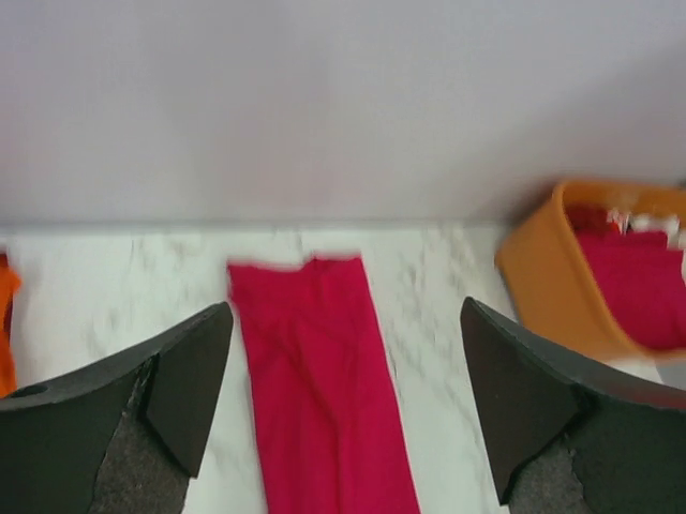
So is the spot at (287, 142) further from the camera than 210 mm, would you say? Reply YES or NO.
YES
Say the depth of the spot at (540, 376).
It's about 87 mm away.
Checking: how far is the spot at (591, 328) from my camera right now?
The depth is 544 mm.
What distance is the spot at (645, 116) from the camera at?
The depth is 540 mm.
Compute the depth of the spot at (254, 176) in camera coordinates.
That's 501 mm.
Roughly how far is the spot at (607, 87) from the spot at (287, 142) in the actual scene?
About 366 mm apart.
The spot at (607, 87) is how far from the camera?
Estimated at 470 mm.
